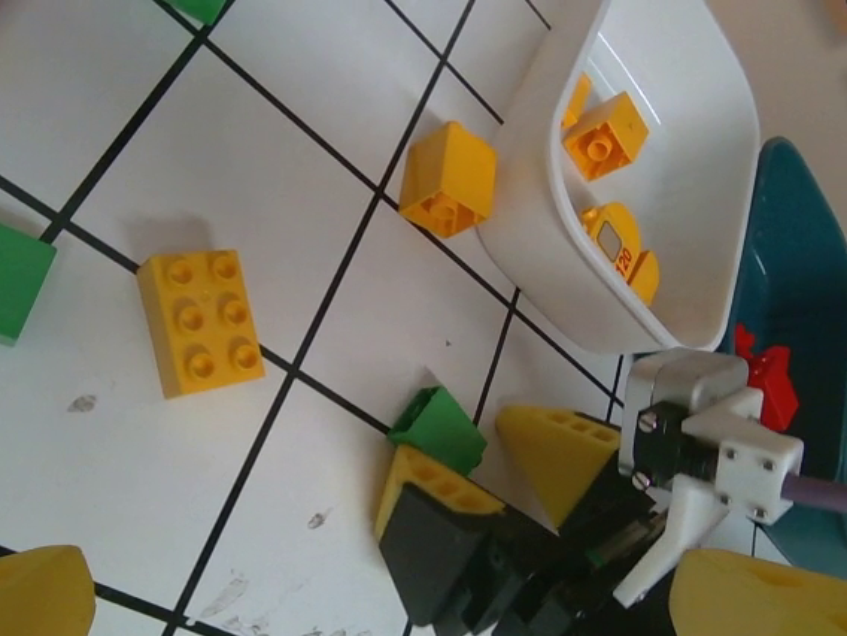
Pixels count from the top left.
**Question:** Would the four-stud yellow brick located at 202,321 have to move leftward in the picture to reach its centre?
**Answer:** no

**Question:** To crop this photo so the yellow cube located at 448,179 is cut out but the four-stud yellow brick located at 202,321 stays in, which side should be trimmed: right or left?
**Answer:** right

